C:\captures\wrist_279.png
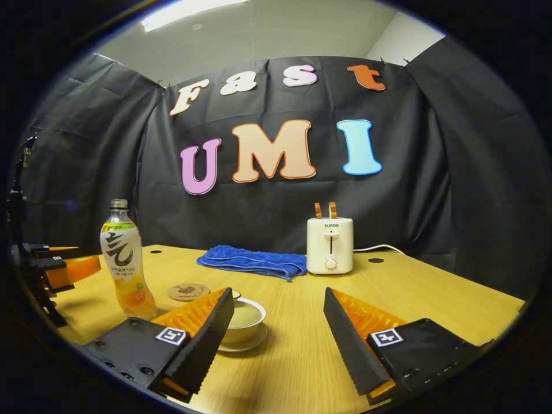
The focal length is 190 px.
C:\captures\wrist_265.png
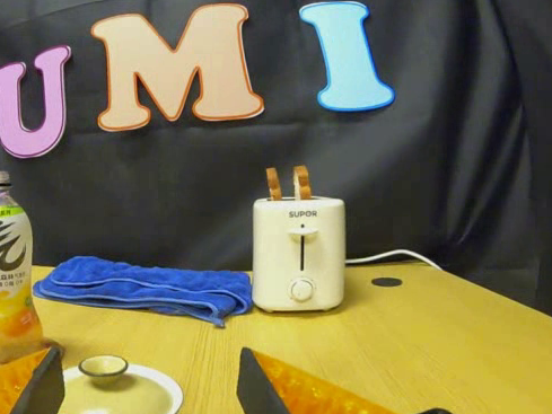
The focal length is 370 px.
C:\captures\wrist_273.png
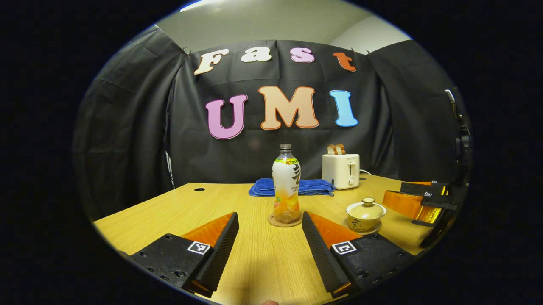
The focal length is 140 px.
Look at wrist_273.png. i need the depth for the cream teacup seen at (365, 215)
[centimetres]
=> 17.5 centimetres.
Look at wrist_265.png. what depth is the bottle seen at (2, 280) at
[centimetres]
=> 22.0 centimetres.
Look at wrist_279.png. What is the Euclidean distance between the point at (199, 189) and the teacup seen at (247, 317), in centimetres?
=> 79.1 centimetres.
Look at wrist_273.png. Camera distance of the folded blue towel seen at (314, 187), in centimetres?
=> 49.3 centimetres.
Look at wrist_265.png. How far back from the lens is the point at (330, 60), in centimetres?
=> 75.2 centimetres.
